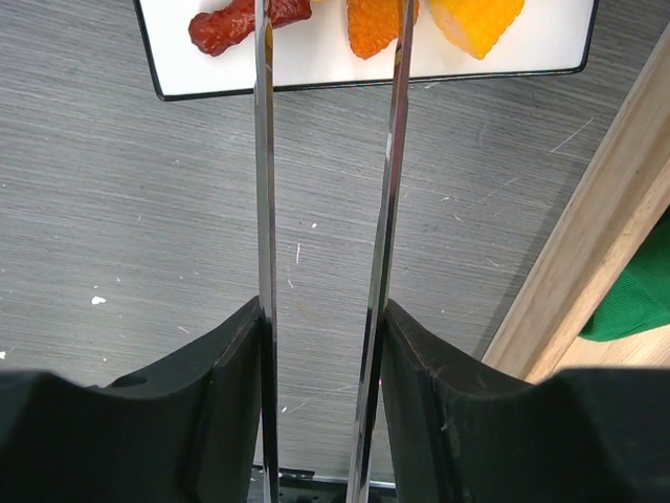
Operator: Am I, at my fingertips, closer than 8 cm to the white plate located at (548, 39)? (yes/no)
Robot: no
Operator: Report the distance the food located at (217, 30) lies ahead of the fingertips along the gripper's heading.
Robot: 11.1 cm
Operator: How far does the food located at (217, 30) sit to either side of the jaws?
Robot: 4.8 cm to the left
